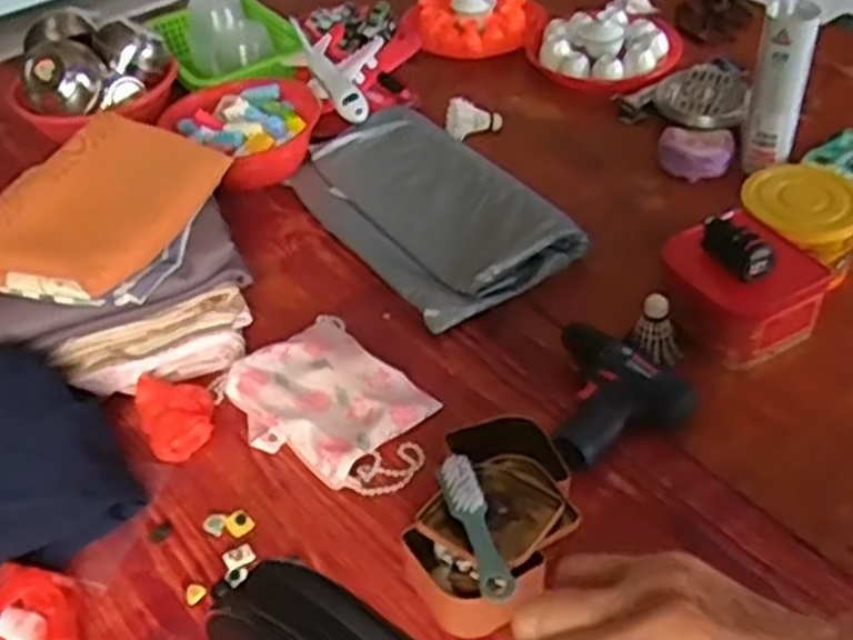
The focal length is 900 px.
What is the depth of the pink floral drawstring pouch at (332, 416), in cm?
98.1
